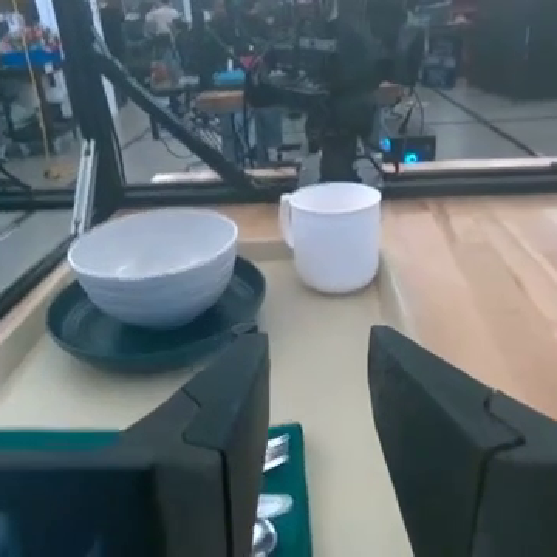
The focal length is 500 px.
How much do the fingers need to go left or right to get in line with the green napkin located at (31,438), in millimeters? Approximately 171 millimeters to the left.
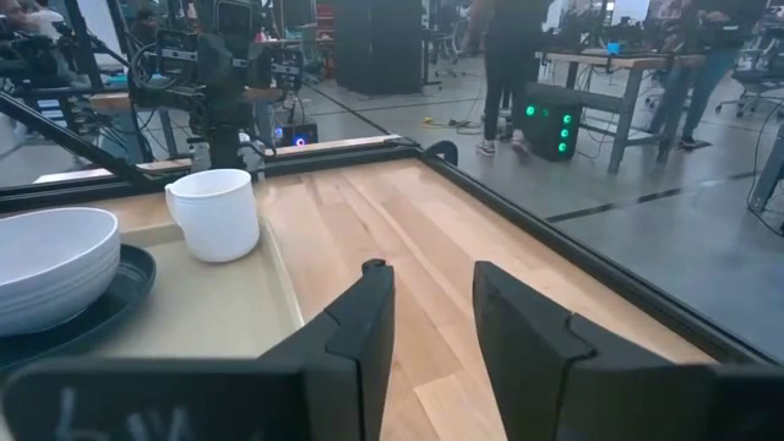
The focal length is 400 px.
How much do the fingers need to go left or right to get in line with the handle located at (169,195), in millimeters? Approximately 260 millimeters to the left.
